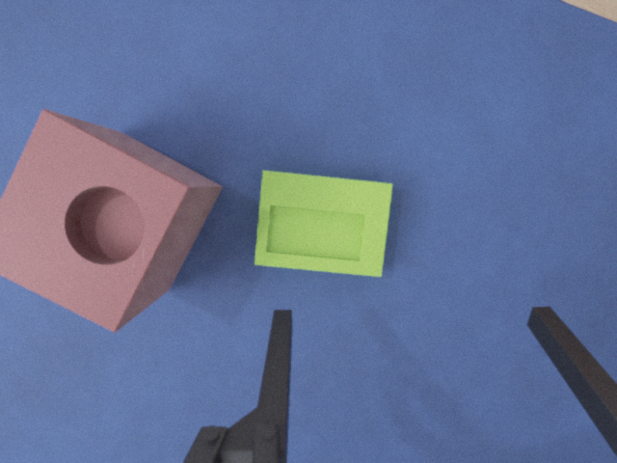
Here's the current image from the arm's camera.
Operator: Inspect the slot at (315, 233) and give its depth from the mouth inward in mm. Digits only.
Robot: 4
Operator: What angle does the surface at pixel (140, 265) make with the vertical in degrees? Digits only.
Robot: 90
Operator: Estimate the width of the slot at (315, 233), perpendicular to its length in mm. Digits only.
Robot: 26
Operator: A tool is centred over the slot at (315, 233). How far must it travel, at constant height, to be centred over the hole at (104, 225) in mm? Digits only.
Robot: 88
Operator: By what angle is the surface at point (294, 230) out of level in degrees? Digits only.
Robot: 0
